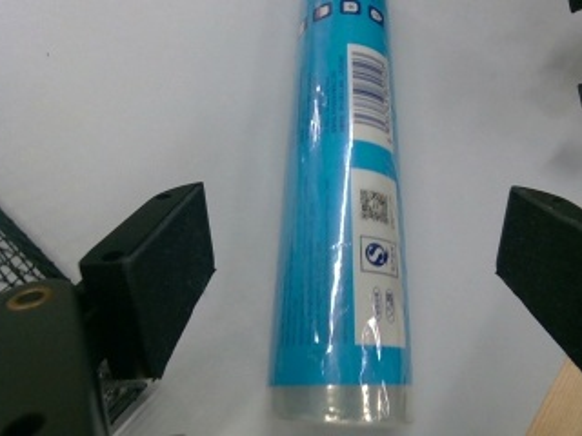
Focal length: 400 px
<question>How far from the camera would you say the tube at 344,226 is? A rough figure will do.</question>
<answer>0.16m</answer>
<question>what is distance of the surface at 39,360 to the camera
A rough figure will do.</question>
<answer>0.06m</answer>
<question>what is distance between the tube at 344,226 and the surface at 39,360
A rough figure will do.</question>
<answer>0.12m</answer>
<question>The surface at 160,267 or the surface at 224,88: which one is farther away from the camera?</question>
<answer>the surface at 224,88</answer>
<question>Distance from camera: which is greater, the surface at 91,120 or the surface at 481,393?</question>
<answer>the surface at 91,120</answer>
